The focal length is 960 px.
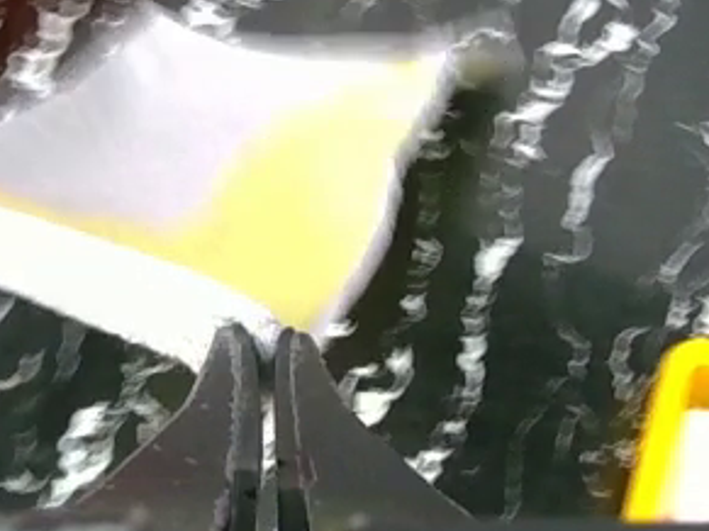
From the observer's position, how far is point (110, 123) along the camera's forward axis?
1.957ft

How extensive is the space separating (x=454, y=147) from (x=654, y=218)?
0.119 metres

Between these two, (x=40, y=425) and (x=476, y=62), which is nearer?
(x=40, y=425)

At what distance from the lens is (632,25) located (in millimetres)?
591

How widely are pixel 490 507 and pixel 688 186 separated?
0.700ft

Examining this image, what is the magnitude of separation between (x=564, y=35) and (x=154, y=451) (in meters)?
0.542

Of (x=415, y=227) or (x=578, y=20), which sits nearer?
(x=415, y=227)

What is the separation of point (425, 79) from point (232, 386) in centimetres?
49.2

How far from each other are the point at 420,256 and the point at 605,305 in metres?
0.104

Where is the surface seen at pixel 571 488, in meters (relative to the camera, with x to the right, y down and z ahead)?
(0.111, 0.114, 0.505)

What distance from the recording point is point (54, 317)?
0.555 m

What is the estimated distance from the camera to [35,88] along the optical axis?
0.607m

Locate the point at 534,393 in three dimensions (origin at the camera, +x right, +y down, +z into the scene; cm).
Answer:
(9.5, 6.8, 52.1)

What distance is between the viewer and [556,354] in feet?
1.731

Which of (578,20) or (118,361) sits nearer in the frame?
(118,361)

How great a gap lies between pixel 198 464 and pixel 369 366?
17.44 inches

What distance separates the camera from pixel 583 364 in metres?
0.525

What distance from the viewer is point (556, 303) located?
0.537 metres

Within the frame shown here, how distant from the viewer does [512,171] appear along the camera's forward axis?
1.852 ft

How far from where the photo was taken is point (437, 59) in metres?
0.592

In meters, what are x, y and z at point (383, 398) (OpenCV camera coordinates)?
(0.015, 0.072, 0.526)
